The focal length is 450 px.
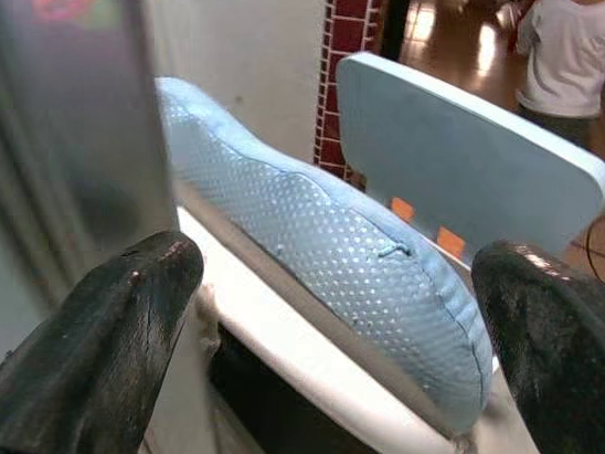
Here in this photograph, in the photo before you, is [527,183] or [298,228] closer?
[298,228]

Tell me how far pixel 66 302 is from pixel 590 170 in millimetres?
489

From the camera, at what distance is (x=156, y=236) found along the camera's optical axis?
0.097 meters

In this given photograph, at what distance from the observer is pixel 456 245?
0.622 metres

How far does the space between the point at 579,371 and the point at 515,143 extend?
1.508 ft

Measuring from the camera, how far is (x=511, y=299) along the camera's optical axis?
84mm

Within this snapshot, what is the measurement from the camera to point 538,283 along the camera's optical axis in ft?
0.250

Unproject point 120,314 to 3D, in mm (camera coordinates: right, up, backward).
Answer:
(-27, -13, -66)

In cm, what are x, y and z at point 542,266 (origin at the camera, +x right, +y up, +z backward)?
(4.2, -0.7, -7.9)

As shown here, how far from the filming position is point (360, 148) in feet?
2.232

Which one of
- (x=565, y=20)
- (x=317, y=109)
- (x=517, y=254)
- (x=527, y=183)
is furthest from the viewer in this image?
(x=565, y=20)

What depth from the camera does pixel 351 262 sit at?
0.287 meters

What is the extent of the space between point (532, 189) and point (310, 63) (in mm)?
399

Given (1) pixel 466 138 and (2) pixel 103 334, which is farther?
(1) pixel 466 138

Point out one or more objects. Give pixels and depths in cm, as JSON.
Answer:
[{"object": "pale blue chair", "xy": [463, 156], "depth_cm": 53.2}, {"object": "blue cushion", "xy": [329, 266], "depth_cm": 29.5}]

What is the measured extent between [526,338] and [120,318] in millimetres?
68

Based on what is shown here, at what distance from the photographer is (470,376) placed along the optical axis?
11.23 inches

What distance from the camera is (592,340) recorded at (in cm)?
6.3
